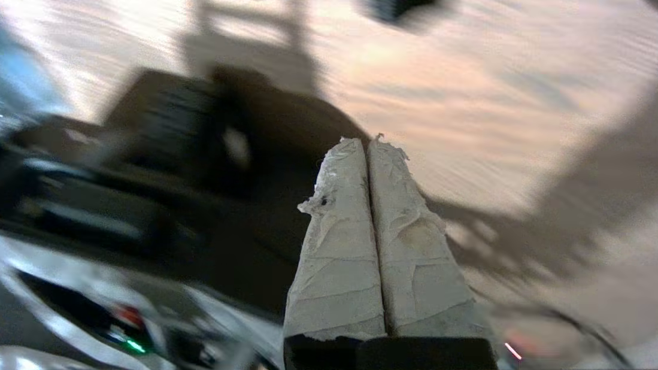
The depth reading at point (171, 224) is 324 mm.
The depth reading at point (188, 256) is 307 mm.
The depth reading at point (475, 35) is 339 mm.
